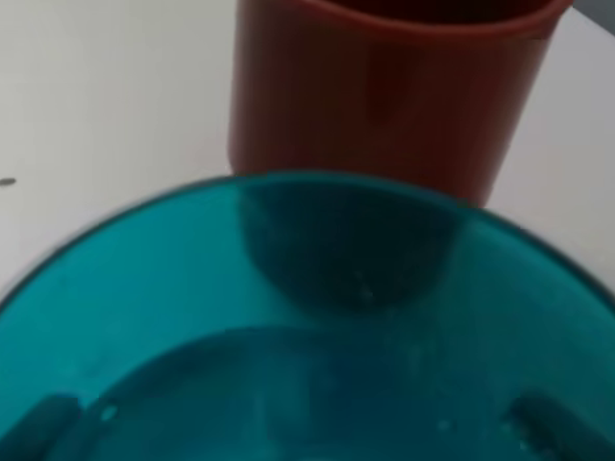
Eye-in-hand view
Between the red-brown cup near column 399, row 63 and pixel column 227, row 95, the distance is 13.2 cm.
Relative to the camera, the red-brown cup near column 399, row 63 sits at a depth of 16.8 cm.
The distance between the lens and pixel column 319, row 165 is 19.4 cm.
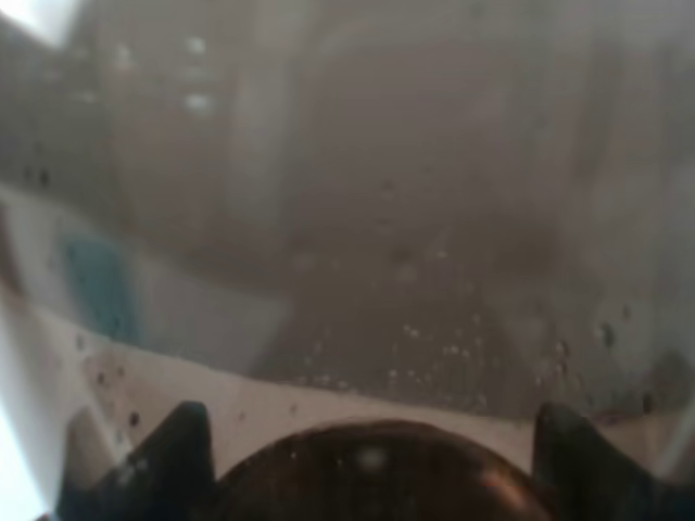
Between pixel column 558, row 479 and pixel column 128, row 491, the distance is 6.5 cm.
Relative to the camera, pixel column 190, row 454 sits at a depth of 10.3 cm.
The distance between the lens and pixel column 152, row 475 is 9.3 cm.
